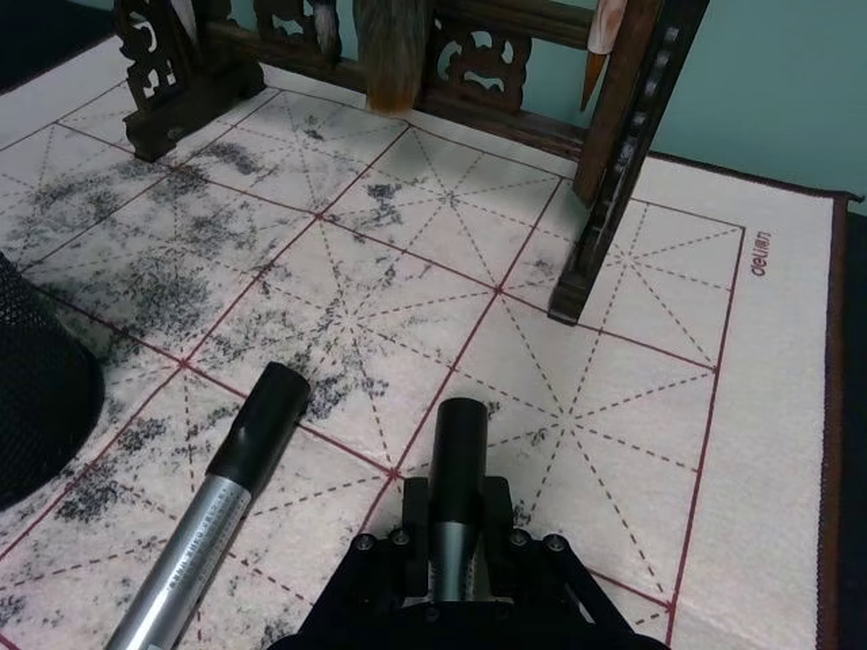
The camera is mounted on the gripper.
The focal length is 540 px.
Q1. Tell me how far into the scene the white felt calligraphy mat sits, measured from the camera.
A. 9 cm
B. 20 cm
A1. B

